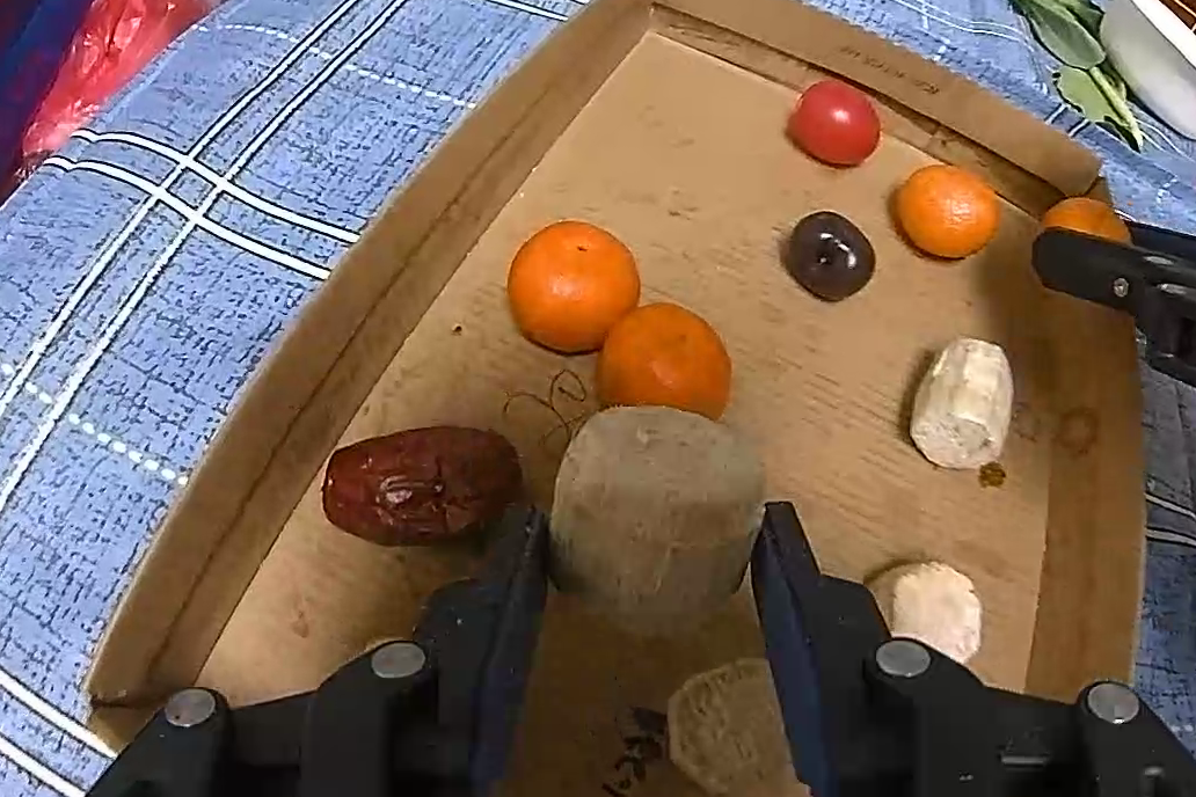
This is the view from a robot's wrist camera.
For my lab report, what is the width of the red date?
About 1.0 inches.
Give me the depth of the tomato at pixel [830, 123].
About 9.4 inches.
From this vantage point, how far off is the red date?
About 5.5 inches.
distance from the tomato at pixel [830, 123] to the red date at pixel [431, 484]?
About 7.1 inches.
